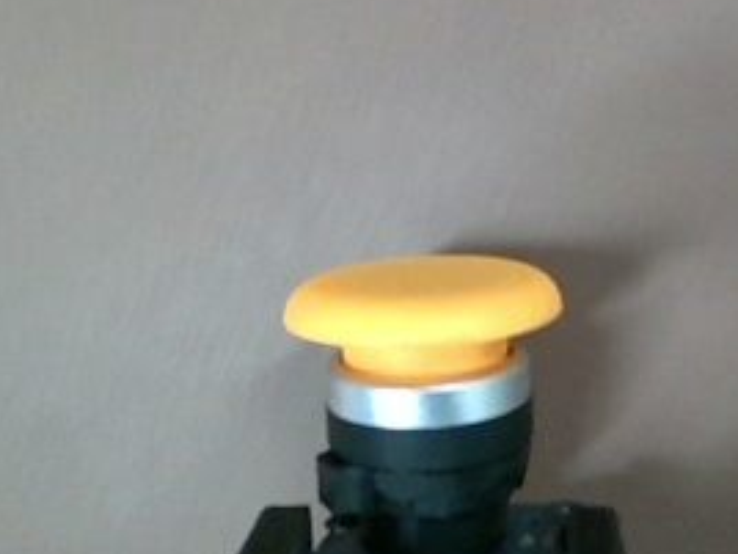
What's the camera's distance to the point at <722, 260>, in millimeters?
175 millimeters.
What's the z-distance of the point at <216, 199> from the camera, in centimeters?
20 centimeters.
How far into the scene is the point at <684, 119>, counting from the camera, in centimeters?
17 centimeters.
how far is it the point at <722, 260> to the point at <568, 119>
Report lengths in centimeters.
4 centimeters.
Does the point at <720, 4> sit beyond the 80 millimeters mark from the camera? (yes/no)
Yes.
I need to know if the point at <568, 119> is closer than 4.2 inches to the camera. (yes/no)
No.
